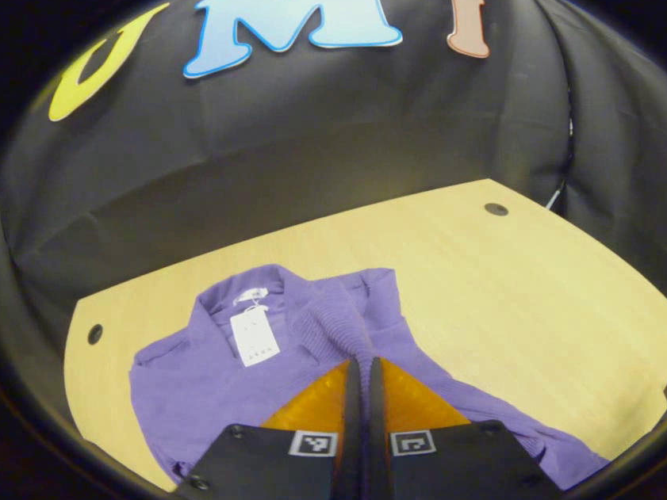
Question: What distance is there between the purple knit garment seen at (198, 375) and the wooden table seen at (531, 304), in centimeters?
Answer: Approximately 40.8 cm

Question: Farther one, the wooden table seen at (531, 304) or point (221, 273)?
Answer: Point (221, 273)

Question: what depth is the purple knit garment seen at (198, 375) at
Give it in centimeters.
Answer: Approximately 21.4 cm

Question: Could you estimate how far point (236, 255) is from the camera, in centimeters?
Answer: Approximately 43.6 cm

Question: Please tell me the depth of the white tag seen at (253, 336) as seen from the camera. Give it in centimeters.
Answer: Approximately 26.8 cm

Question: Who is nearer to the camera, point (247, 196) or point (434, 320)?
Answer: Point (434, 320)

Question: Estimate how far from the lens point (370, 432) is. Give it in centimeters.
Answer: Approximately 6.7 cm

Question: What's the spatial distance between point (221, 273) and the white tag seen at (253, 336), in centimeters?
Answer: Approximately 17.3 cm

